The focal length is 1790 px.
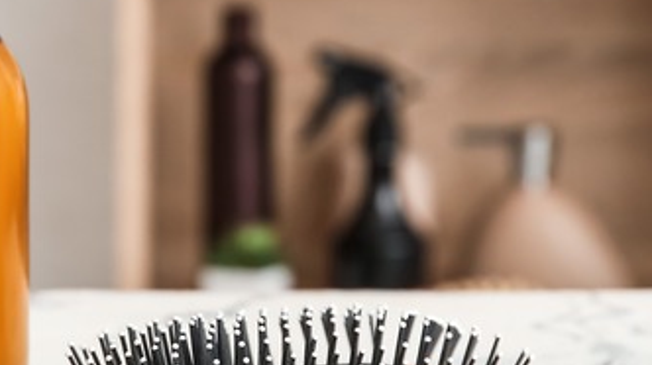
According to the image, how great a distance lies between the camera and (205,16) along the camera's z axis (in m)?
2.28

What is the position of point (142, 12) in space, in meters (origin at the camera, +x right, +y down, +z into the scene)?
(-0.20, -0.19, 1.95)

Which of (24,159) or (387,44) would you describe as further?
(387,44)

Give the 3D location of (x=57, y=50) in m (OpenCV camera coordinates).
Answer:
(-0.36, -0.18, 2.38)

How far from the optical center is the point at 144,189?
1992mm

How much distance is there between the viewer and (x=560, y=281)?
2160mm

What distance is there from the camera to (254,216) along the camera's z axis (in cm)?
219

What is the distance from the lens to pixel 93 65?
2392 mm

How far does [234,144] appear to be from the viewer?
2177 millimetres

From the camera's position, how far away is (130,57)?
6.33ft

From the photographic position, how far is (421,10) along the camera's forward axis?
2.31 m

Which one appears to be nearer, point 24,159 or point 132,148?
point 24,159

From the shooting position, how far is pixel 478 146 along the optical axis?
2322 mm

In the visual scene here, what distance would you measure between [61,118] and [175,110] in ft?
0.62

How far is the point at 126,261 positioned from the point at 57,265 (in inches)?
19.5

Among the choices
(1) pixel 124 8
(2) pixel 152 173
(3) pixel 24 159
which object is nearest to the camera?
(3) pixel 24 159

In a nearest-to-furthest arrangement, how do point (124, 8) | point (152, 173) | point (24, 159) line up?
point (24, 159) < point (124, 8) < point (152, 173)

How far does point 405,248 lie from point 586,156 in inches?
14.4

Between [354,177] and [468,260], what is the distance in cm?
18

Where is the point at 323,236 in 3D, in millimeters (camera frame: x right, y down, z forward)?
(-4, 69, 2302)

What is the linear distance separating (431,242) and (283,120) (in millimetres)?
246

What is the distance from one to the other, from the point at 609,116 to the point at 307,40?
0.41m
